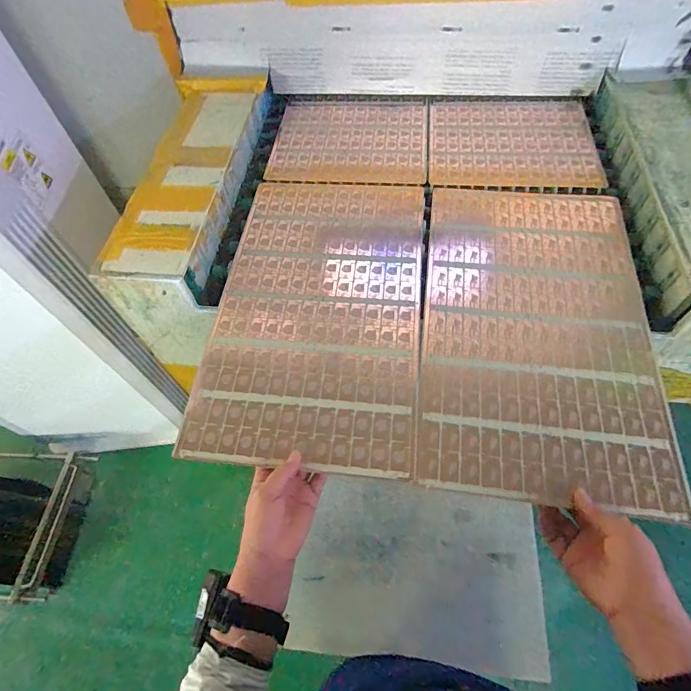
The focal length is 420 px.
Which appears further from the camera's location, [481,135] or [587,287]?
[481,135]

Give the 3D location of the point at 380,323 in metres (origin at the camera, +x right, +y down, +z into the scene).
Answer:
(0.051, -0.033, 0.617)

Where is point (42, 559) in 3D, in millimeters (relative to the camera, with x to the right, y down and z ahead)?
(-912, 642, 1264)

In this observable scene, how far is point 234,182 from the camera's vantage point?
31.33 inches

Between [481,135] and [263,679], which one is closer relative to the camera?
[263,679]

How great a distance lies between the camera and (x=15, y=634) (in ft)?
4.382

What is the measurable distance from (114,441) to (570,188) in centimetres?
163.7

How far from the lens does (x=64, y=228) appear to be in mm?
1043

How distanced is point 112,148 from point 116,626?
4.797 feet

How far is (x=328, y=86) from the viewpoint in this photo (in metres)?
0.940

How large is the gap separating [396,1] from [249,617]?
3.349 feet

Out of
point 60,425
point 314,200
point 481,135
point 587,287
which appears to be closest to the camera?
point 587,287

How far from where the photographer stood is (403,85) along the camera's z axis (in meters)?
0.923

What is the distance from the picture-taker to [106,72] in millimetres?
967

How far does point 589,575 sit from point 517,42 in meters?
0.923

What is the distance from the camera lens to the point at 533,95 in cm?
90.9

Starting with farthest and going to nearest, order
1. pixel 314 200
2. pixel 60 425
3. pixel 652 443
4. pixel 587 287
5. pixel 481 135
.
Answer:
pixel 60 425 > pixel 481 135 > pixel 314 200 > pixel 587 287 > pixel 652 443

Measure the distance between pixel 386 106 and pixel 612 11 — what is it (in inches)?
17.33

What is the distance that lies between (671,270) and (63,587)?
1.861 meters

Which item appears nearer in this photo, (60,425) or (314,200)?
(314,200)

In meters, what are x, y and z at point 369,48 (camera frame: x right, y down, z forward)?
(0.049, -0.618, 0.876)

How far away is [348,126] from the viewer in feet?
2.920

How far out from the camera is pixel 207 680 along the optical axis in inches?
15.36
